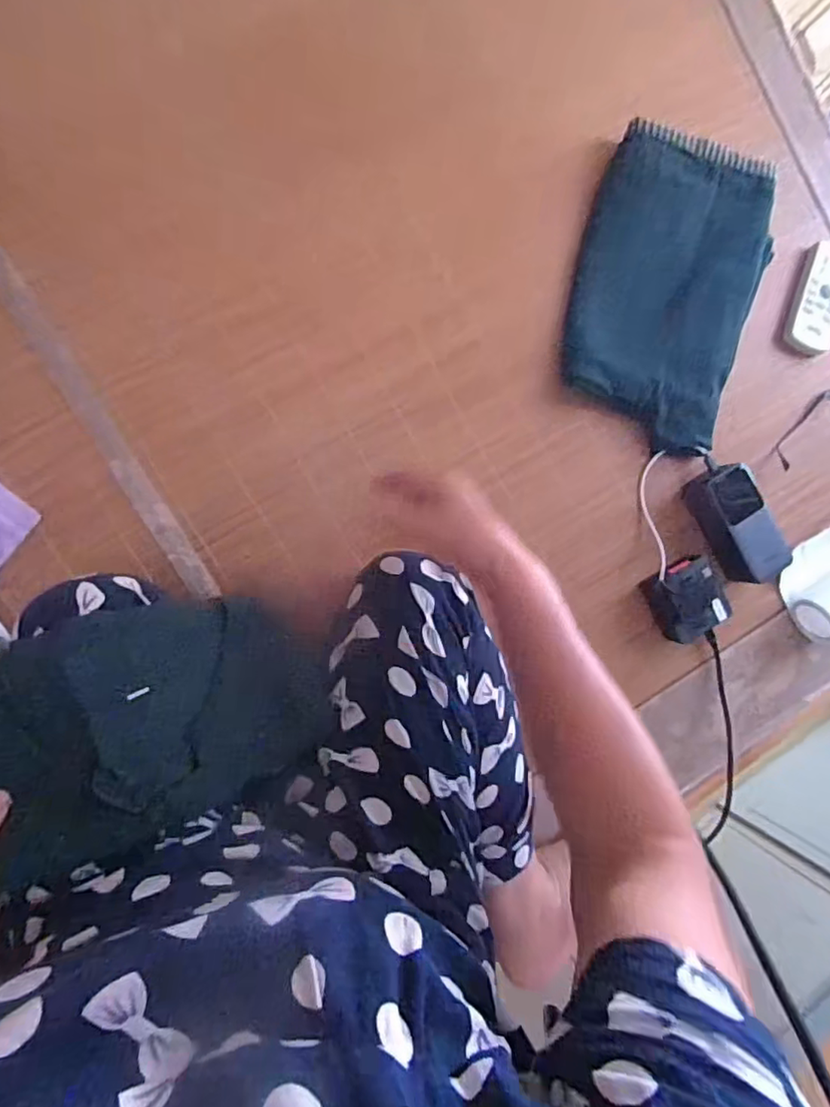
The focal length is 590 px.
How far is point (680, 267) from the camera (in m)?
0.61
